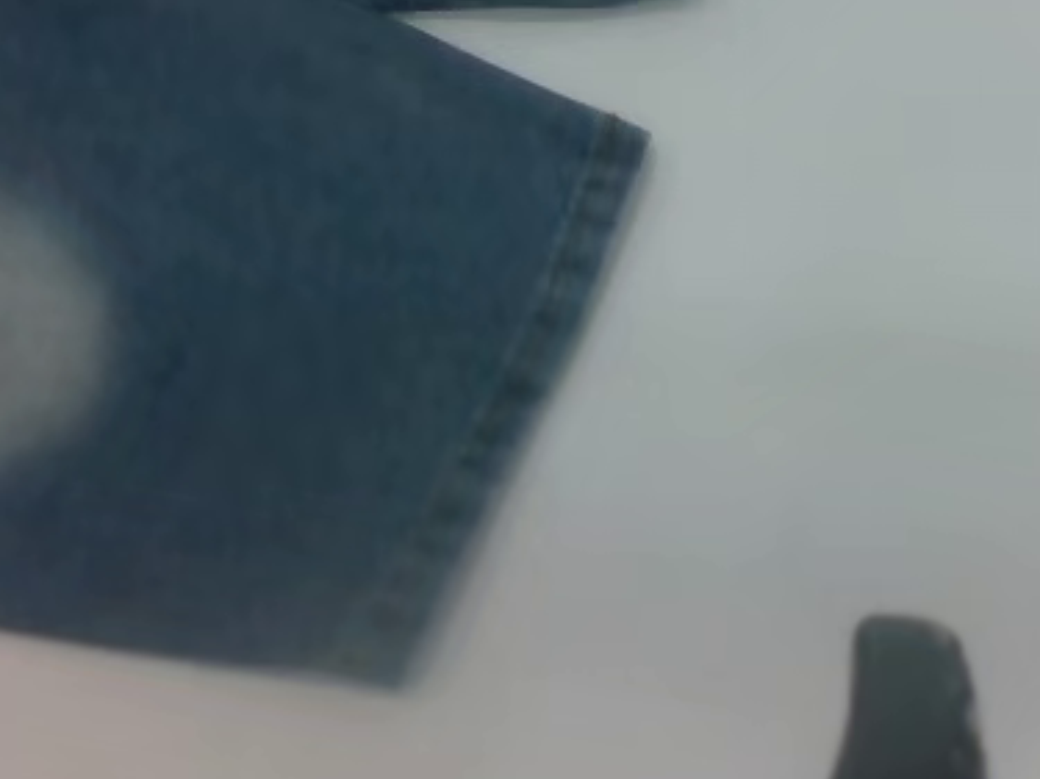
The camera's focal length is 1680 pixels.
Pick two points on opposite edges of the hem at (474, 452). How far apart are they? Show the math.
Physical span ~ 17.9 cm
Endpoints: (355, 677), (644, 133)
Span in pixels = sqrt((644 - 355)**2 + (677 - 133)**2) = 616 px
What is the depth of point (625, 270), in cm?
48.3
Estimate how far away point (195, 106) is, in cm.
51.5
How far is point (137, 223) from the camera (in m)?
0.498
